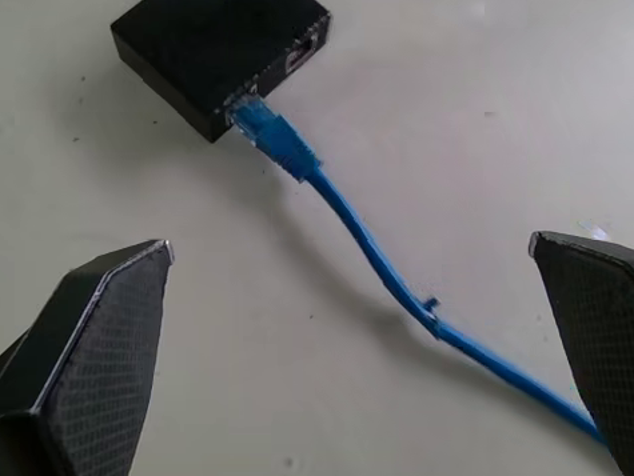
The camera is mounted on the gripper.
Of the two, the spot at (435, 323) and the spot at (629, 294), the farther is the spot at (435, 323).
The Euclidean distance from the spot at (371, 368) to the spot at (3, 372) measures 11.2 centimeters.
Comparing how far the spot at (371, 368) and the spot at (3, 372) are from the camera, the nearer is the spot at (3, 372).
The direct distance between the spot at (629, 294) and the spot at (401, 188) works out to 10.3 centimeters.
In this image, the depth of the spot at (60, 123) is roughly 16.5 centimeters.
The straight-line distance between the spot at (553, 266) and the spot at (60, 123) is 14.9 centimeters.
